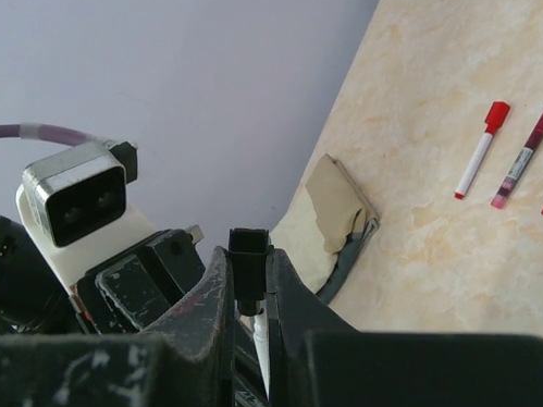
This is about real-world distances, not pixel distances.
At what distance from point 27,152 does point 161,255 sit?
1.772 ft

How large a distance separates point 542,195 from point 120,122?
0.597 m

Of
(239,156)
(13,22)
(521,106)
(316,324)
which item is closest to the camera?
(316,324)

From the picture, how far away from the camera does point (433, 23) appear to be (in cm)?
60.8

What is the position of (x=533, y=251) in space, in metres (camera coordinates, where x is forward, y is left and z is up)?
(0.342, -0.212, -0.039)

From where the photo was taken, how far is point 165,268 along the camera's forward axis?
0.710 ft

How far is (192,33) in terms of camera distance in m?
0.726

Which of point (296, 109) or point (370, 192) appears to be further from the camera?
point (296, 109)

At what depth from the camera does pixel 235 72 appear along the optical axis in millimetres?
762

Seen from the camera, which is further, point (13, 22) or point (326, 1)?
point (326, 1)

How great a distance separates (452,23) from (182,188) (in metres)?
0.485

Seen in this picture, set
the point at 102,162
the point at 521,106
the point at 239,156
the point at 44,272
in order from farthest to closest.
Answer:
the point at 239,156 → the point at 521,106 → the point at 44,272 → the point at 102,162

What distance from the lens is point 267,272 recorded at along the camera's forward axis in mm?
138

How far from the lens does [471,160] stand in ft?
1.412

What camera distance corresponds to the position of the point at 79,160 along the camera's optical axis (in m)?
0.210

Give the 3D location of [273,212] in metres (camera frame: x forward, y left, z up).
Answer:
(0.814, -0.004, -0.018)

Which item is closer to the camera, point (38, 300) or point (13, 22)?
point (38, 300)

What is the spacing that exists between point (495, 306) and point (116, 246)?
30.2 centimetres

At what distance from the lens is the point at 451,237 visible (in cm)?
42.2

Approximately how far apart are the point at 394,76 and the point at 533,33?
218 millimetres

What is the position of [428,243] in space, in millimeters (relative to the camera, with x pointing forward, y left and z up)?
(445, -164, -42)

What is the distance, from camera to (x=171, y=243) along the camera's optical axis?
0.731ft

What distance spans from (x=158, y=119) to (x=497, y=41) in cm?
50.8
